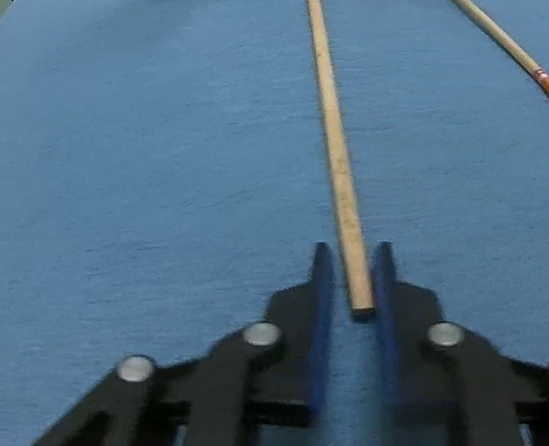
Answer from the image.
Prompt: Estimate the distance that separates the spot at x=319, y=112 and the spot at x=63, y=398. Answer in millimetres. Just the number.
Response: 149

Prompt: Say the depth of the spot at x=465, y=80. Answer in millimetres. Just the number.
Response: 168

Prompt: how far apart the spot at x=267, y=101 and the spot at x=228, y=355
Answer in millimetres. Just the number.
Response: 121

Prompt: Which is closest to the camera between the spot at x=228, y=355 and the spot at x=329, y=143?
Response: spot at x=228, y=355

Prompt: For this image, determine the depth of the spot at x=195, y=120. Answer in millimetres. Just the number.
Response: 170

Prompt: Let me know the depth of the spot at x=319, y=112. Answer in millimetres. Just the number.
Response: 165

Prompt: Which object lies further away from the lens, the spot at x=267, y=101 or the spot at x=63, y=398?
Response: spot at x=267, y=101

